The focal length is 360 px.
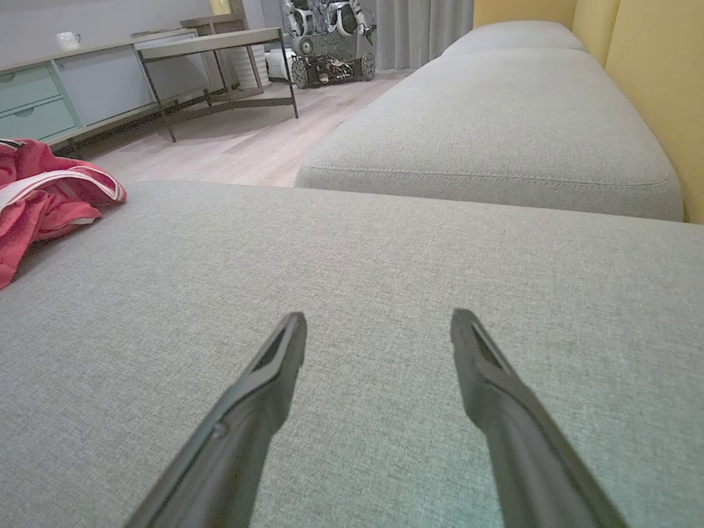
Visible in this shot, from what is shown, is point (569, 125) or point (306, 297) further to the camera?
point (569, 125)

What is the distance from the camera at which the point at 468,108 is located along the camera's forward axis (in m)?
0.610

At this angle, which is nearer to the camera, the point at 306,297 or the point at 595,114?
the point at 306,297

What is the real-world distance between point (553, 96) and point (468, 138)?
24.7 centimetres

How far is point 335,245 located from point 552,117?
0.463 metres

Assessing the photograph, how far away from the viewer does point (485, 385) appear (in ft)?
0.254

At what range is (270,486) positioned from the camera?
13.7cm

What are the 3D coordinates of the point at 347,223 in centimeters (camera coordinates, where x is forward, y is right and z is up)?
(31.3, -0.3, 3.4)

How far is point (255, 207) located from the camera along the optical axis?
373 millimetres

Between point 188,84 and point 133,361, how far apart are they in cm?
280.7

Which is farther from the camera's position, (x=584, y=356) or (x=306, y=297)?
(x=306, y=297)

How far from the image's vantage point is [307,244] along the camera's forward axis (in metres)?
0.285

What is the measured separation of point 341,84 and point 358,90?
1.156ft

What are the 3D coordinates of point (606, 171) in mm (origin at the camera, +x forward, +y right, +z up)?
(435, 316, 115)

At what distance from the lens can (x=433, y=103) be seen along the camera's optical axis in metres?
0.665

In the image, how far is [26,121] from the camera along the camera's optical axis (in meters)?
1.755

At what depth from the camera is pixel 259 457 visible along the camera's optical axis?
0.234 feet

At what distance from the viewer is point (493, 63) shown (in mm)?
982

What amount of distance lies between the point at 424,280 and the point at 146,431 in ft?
0.554

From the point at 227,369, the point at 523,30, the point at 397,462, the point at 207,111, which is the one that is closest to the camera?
the point at 397,462

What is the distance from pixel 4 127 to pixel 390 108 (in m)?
1.927

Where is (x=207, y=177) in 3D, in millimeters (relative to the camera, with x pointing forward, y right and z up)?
(1599, -612, 363)

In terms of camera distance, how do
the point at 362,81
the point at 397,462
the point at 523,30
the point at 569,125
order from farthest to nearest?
1. the point at 362,81
2. the point at 523,30
3. the point at 569,125
4. the point at 397,462
